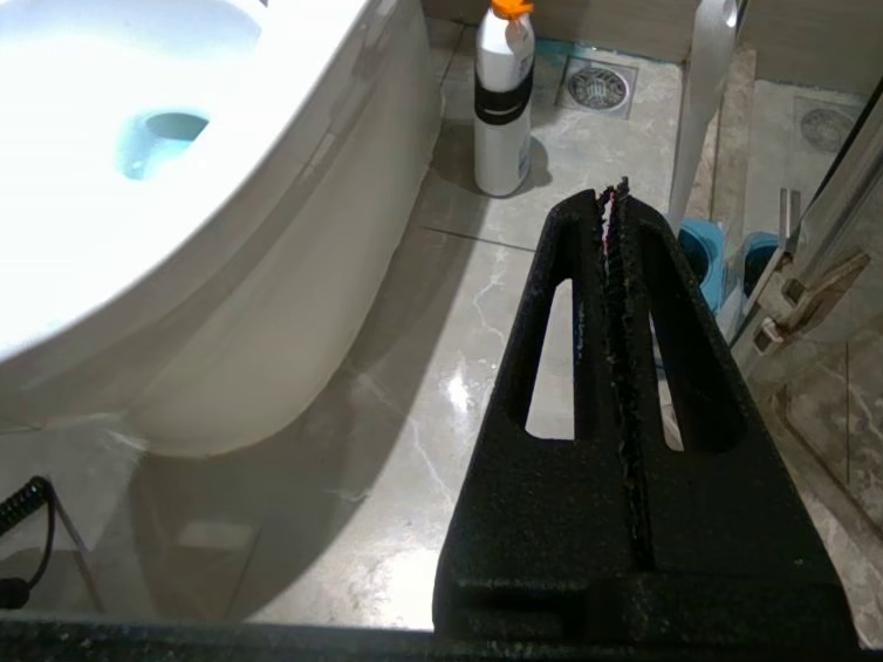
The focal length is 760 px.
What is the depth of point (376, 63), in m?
0.546
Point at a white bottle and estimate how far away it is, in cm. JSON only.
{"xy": [506, 34], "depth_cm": 72.6}
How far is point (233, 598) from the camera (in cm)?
67.3
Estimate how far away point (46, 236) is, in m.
0.576
